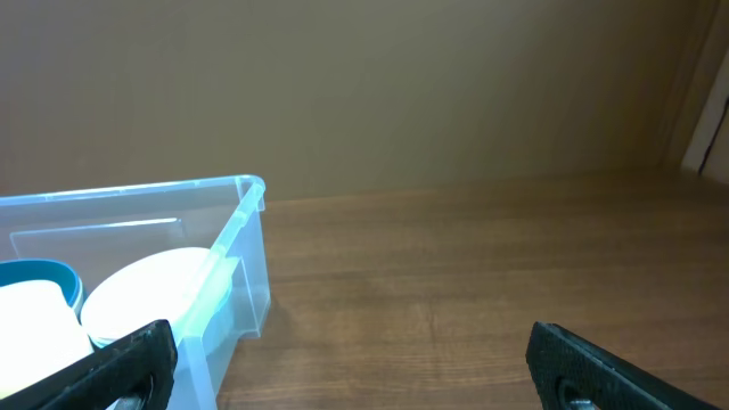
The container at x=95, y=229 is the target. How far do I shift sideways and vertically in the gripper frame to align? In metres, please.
Shift 0.28 m left and 0.12 m down.
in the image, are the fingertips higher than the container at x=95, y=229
No.
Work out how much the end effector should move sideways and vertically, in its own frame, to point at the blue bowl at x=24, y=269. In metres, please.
It's 0.34 m left and 0.14 m down.
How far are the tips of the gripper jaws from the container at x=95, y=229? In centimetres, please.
41 cm.
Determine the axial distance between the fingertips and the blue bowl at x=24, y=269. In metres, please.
It's 0.24 m.
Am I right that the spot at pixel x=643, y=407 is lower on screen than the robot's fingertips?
Yes.
